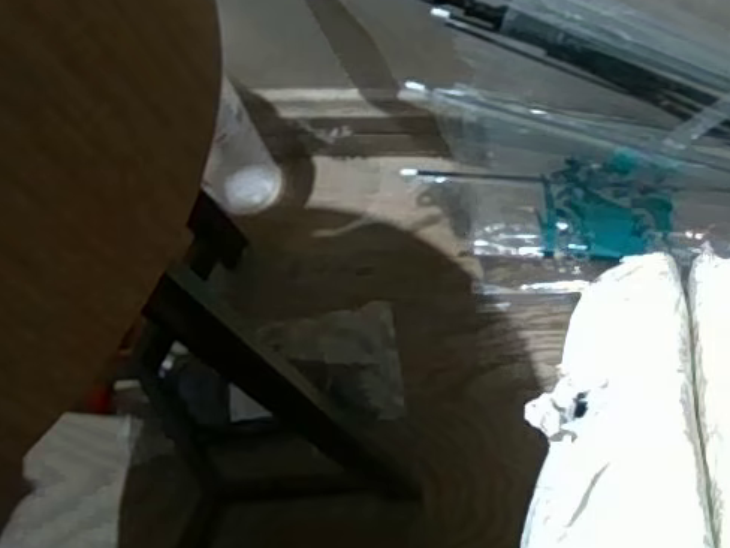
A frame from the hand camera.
> which of the spot at (726, 348) and the spot at (159, 114) does the camera see from farther away
A) the spot at (726, 348)
B) the spot at (159, 114)
B)
> From the camera's point of view, which is nearer: the spot at (626, 162) or the spot at (358, 294)?
A) the spot at (358, 294)
B) the spot at (626, 162)
B)
> Are the camera and the spot at (462, 292) separated by more than 1000 mm?
A) Yes
B) No
B)
